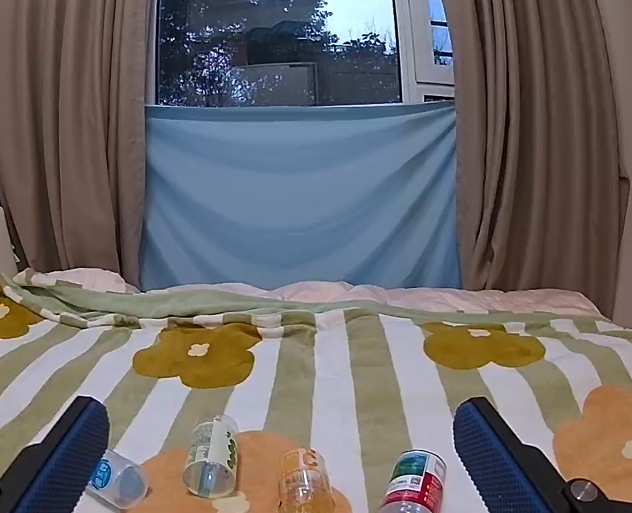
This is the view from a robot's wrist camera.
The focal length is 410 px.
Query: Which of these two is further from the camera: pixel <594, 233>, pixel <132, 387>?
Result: pixel <594, 233>
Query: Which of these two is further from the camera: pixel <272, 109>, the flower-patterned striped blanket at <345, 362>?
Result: pixel <272, 109>
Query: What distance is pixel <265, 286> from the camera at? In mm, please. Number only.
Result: 1380
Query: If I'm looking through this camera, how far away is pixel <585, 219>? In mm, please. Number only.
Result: 1122
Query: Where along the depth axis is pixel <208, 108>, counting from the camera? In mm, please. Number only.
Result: 1254
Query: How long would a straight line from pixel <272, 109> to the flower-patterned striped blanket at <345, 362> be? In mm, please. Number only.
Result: 883
